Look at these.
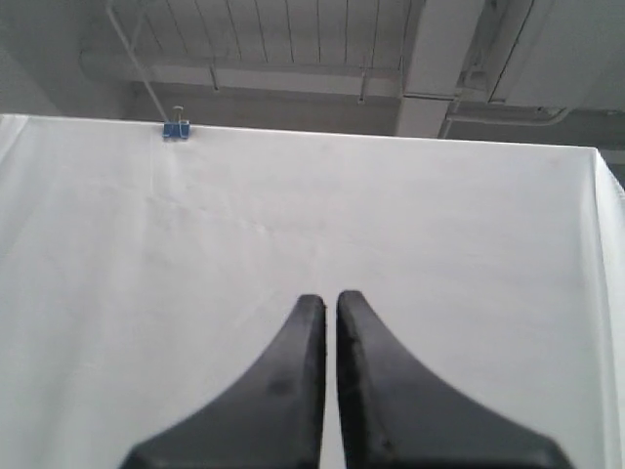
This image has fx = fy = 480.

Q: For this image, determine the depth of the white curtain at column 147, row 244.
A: About 0.85 m
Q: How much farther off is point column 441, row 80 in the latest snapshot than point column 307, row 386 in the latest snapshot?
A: About 2.82 m
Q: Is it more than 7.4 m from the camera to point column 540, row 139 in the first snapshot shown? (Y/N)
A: N
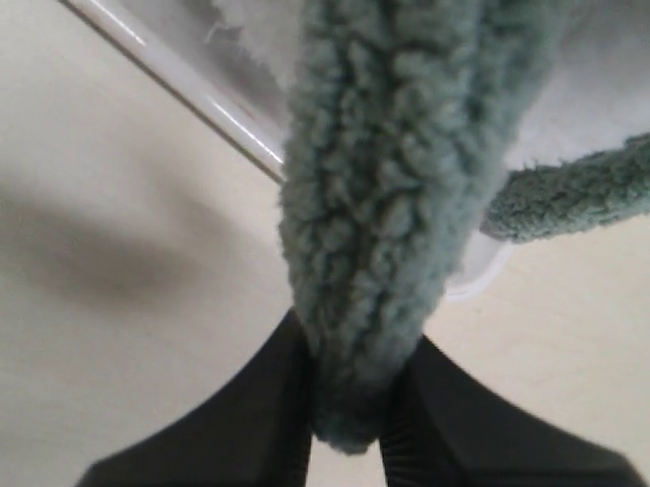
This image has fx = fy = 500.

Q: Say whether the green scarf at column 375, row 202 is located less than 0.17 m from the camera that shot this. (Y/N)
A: Y
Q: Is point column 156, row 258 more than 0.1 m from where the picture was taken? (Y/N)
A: Y
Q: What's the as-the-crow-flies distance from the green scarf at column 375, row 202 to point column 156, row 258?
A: About 0.10 m
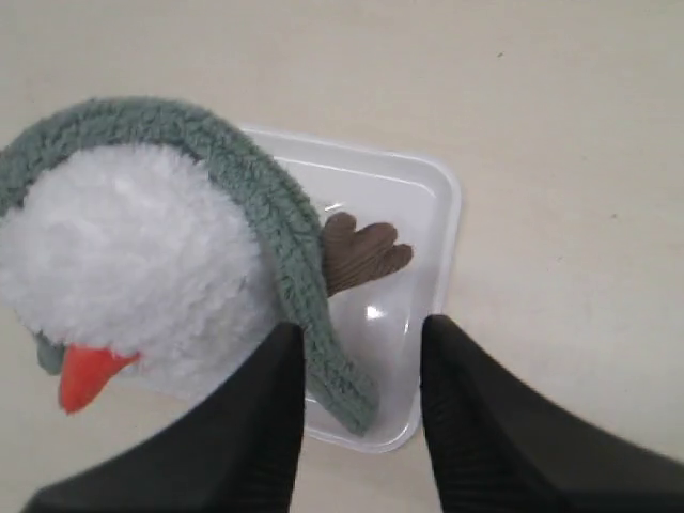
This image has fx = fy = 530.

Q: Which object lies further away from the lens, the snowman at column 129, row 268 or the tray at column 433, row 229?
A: The tray
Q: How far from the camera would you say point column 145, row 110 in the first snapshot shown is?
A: About 4.27 m
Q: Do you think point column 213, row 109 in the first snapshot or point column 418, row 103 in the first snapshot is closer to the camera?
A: Point column 418, row 103 in the first snapshot
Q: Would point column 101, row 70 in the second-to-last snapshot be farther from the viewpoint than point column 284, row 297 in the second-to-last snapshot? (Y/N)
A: N
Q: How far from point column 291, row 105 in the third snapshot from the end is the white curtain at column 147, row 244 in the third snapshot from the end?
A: About 3.26 m
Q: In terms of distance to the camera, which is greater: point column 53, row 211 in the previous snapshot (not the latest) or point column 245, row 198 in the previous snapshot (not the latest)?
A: Point column 245, row 198 in the previous snapshot (not the latest)
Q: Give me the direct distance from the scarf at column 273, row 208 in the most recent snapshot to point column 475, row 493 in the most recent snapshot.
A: About 0.14 m
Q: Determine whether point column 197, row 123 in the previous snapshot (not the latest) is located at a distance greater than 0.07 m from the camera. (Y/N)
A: Y
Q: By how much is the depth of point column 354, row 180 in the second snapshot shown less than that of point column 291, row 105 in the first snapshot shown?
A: 3.89 m
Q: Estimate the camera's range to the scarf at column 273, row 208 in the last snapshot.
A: About 0.21 m
